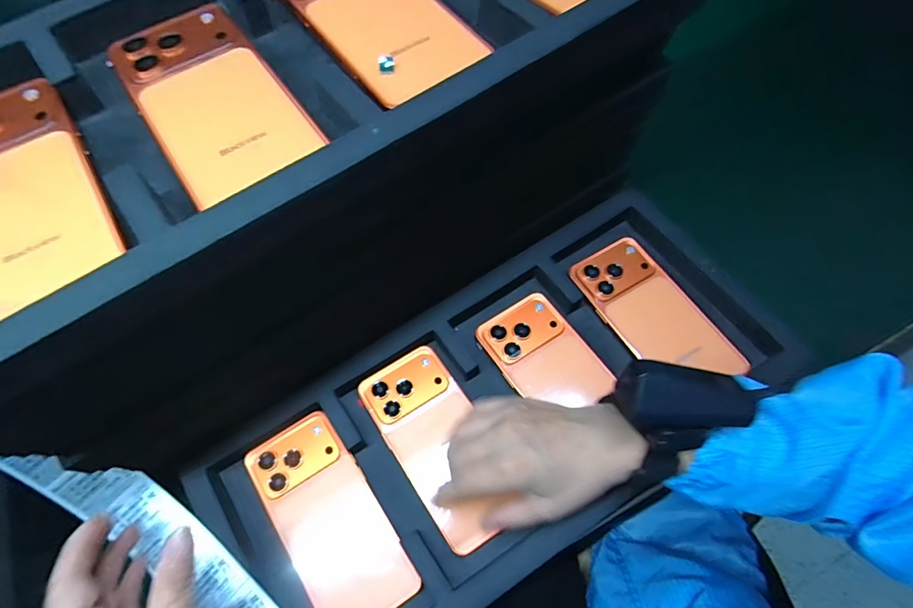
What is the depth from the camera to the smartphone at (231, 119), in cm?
24.3
